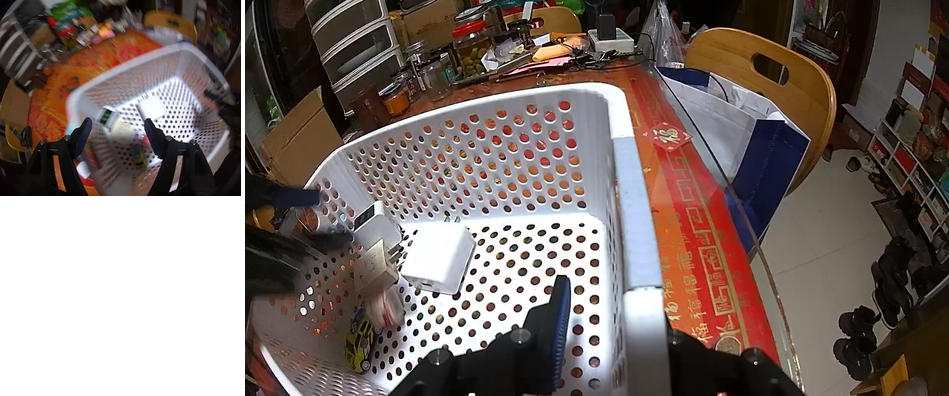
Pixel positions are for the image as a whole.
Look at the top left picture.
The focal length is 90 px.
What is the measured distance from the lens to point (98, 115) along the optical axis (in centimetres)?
20.6

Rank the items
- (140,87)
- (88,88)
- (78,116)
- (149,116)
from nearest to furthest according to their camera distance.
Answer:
1. (78,116)
2. (88,88)
3. (149,116)
4. (140,87)

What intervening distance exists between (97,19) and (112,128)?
1105 millimetres

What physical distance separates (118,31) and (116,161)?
0.63 metres

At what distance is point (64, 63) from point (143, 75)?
0.46m

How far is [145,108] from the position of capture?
207 millimetres

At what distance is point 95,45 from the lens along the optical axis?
467 mm

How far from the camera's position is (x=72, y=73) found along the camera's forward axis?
39.4 cm

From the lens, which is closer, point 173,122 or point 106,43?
point 173,122

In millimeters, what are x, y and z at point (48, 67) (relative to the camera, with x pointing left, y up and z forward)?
(400, 163, 409)

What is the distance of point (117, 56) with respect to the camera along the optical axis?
0.38 m

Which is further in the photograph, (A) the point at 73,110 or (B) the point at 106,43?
(B) the point at 106,43

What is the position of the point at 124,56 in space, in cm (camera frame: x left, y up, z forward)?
(-2.6, 16.3, 36.9)

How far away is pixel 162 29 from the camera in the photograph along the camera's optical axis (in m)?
0.50

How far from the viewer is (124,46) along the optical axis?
1.327 ft

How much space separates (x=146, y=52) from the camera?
357 millimetres

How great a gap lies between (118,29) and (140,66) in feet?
1.56
